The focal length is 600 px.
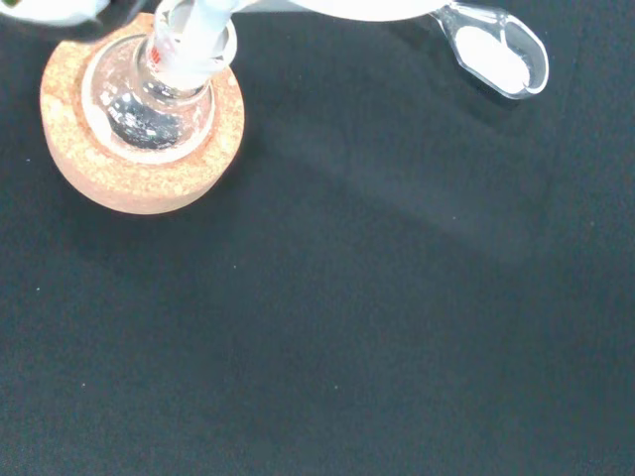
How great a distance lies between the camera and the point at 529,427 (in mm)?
320

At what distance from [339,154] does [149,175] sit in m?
0.103

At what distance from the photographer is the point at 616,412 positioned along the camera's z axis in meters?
0.342

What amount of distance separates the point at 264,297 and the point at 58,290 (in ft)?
0.285

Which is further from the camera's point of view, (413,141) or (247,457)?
(413,141)

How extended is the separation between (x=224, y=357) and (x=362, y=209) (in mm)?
100

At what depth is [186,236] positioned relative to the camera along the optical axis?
0.891 ft

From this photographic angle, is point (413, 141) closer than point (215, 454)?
No

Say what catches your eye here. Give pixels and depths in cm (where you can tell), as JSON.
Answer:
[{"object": "flask", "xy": [149, 99], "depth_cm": 22.7}, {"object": "cork ring", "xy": [130, 188]}, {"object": "small clear scoop", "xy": [493, 59]}, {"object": "stem", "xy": [198, 24]}]

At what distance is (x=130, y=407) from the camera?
0.827 feet

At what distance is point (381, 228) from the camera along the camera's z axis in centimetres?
30.8

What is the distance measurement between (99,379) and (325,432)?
0.102 m

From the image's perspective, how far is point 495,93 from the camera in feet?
1.142

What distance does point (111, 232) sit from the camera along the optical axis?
261mm

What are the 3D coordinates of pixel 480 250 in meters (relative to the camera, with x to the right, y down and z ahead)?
(0.086, 0.006, 0.327)

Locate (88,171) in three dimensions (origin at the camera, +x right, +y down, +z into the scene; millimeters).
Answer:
(-88, -26, 233)

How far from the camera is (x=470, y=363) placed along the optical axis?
12.35 inches

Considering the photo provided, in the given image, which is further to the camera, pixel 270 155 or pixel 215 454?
pixel 270 155
